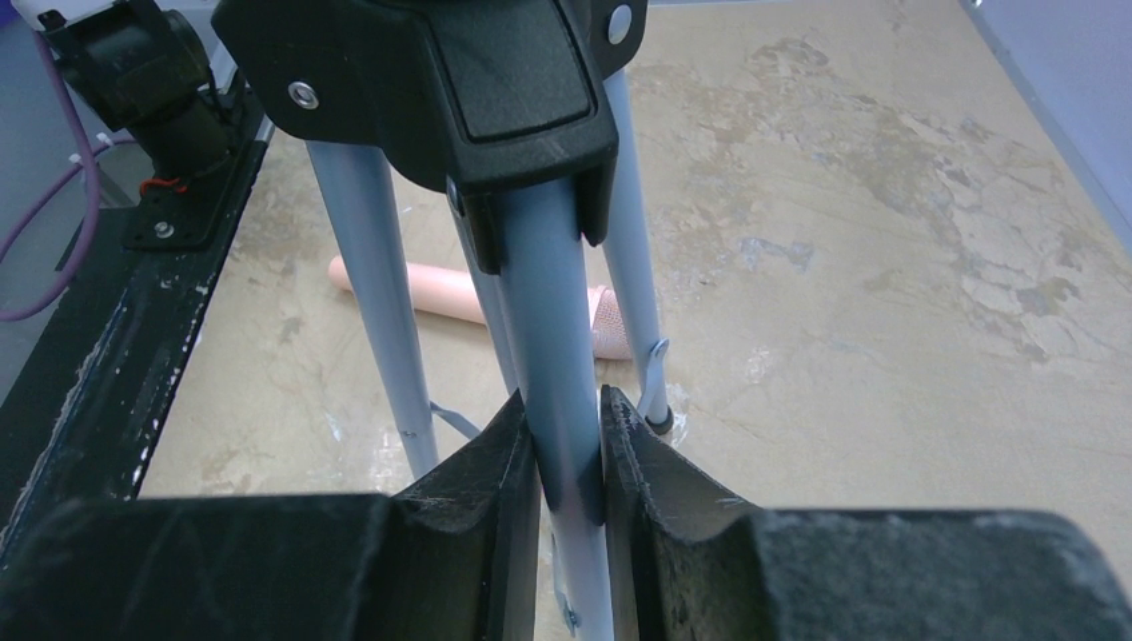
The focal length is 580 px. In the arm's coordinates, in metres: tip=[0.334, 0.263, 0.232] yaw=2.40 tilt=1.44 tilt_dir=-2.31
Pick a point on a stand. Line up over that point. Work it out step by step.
Stand: pixel (554, 267)
Going straight down, the gripper lands at: (569, 431)
Offset right in the picture ≈ 0.000 m
Offset up in the picture ≈ -0.006 m, ignoring height (the point only appears above the landing spot because of the viewpoint)
Picture right, in the arm's axes = (cos(yaw), sin(yaw)) = (cos(2.40), sin(2.40)) = (-0.737, 0.675)
Picture up, in the arm's axes = (-sin(yaw), cos(yaw)) = (-0.675, -0.737)
Move = offset right * picture right + offset up * picture up = 0.000 * (-0.737, 0.675) + (-0.006) * (-0.675, -0.737) = (0.004, 0.004) m
New position = tip + move = (0.334, 0.263) + (0.004, 0.004) = (0.338, 0.267) m
Distance to move = sqrt(0.004^2 + 0.004^2) = 0.006 m
Lined up already (within 0.02 m)? 0.006 < 0.02, so yes
